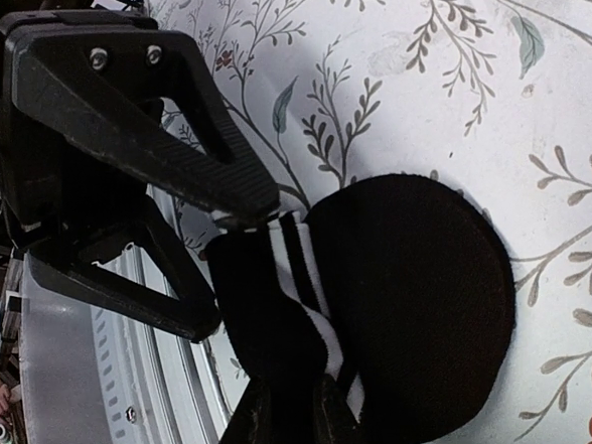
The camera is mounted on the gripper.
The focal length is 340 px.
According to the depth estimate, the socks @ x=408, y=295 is 4 inches from the camera.
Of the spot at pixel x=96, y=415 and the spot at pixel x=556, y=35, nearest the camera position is the spot at pixel x=556, y=35.
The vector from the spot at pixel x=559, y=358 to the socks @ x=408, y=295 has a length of 2 inches.
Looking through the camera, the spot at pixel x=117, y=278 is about 4 inches away.
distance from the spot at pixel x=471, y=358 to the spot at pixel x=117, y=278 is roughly 5 inches
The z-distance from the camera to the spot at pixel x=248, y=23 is 7 inches.
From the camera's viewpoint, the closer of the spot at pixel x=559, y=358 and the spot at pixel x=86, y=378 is the spot at pixel x=559, y=358.
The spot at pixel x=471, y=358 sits 3 inches from the camera.
